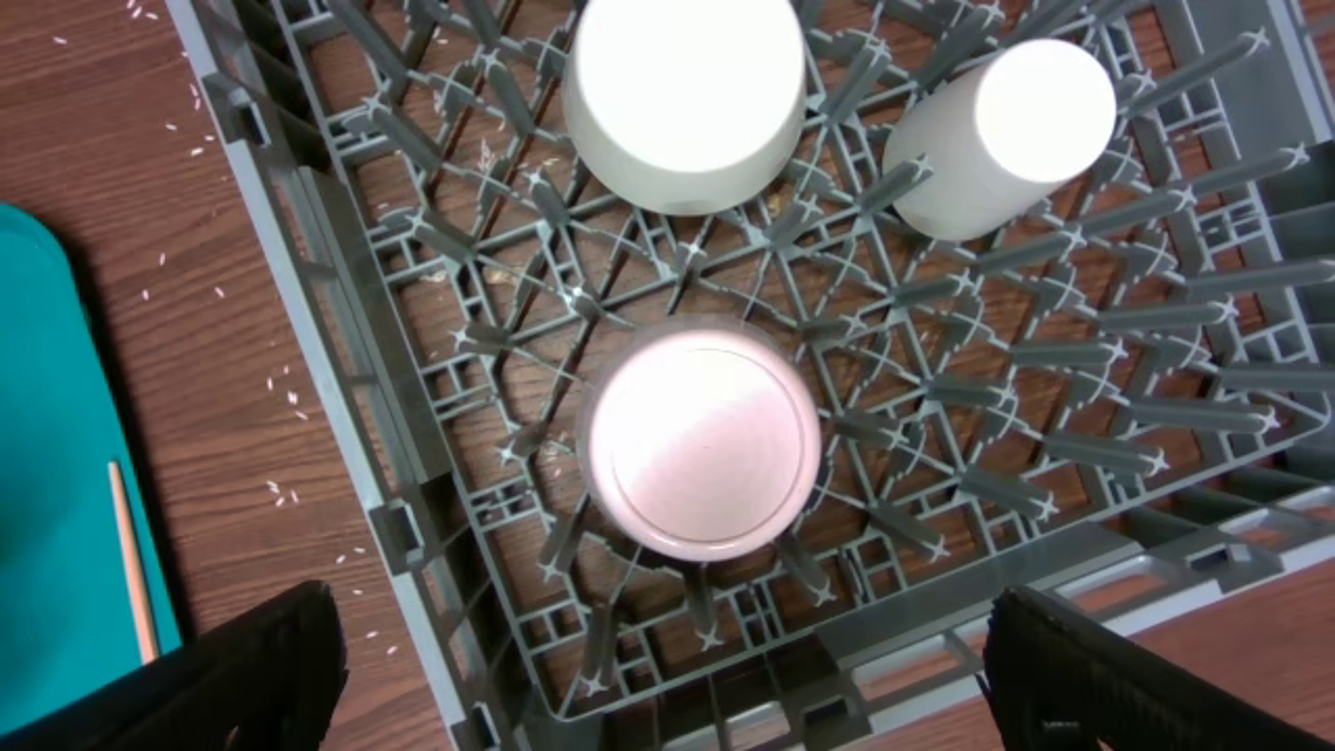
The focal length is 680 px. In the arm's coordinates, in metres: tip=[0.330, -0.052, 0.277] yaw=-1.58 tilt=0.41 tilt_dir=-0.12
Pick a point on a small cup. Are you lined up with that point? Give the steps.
Small cup: pixel (697, 434)
Where the gripper would land: (642, 446)
Error right in the image ≈ 0.023 m
Error up in the image ≈ 0.005 m
Image right, in the arm's axes = (cos(yaw), sin(yaw)) = (cos(-1.58), sin(-1.58)) = (-0.009, -1.000)
Image up, in the arm's axes = (-sin(yaw), cos(yaw)) = (1.000, -0.009)
Move = error right · image right + error up · image up = 0.023 · (-0.009, -1.000) + 0.005 · (1.000, -0.009) = (0.005, -0.023) m
Goal = tip + move = (0.330, -0.052) + (0.005, -0.023) = (0.335, -0.075) m
Length of the move = √(0.005² + (-0.023)²) = 0.024 m
Lined up (within 0.02 m)? 0.024 ≥ 0.02, so no
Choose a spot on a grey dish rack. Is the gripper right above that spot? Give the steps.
Grey dish rack: pixel (1069, 376)
Where the gripper would land: (642, 446)
Error right in the image ≈ 0.238 m
Error up in the image ≈ 0.027 m
Image right, in the arm's axes = (cos(yaw), sin(yaw)) = (cos(-1.58), sin(-1.58)) = (-0.009, -1.000)
Image up, in the arm's axes = (-sin(yaw), cos(yaw)) = (1.000, -0.009)
Move = error right · image right + error up · image up = 0.238 · (-0.009, -1.000) + 0.027 · (1.000, -0.009) = (0.025, -0.238) m
Goal = tip + move = (0.330, -0.052) + (0.025, -0.238) = (0.355, -0.290) m
Length of the move = √(0.025² + (-0.238)²) = 0.239 m
Lined up (within 0.02 m)? 0.239 ≥ 0.02, so no
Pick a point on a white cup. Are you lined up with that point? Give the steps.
White cup: pixel (1012, 128)
Where the gripper would land: (642, 446)
Error right in the image ≈ 0.143 m
Error up in the image ≈ 0.126 m
Image right, in the arm's axes = (cos(yaw), sin(yaw)) = (cos(-1.58), sin(-1.58)) = (-0.009, -1.000)
Image up, in the arm's axes = (-sin(yaw), cos(yaw)) = (1.000, -0.009)
Move = error right · image right + error up · image up = 0.143 · (-0.009, -1.000) + 0.126 · (1.000, -0.009) = (0.125, -0.144) m
Goal = tip + move = (0.330, -0.052) + (0.125, -0.144) = (0.455, -0.196) m
Length of the move = √(0.125² + (-0.144)²) = 0.191 m
Lined up (within 0.02 m)? 0.191 ≥ 0.02, so no
